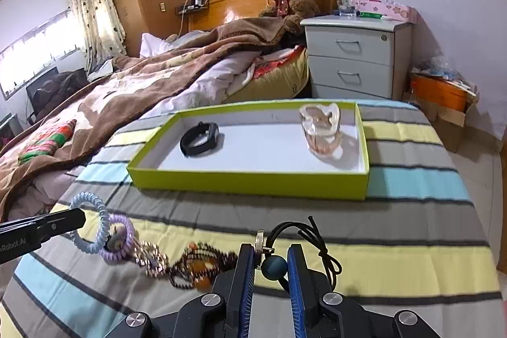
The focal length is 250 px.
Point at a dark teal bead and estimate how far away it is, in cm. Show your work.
Position in the image: (273, 267)
Edge pixels: (274, 254), (274, 280)
Size in the image = 280 − 254 = 26 px
Real size ≈ 1.3 cm
Depth = focal length × real size / size in the image = 250 × 1.3 / 26 = 12.5 cm
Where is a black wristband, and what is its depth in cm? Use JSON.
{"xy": [202, 128], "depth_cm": 35.2}
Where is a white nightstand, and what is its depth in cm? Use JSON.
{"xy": [358, 57], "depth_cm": 82.8}
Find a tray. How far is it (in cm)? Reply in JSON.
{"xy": [260, 155], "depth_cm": 29.7}
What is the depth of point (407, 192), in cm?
22.1
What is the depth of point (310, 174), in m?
0.213
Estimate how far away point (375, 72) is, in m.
0.823
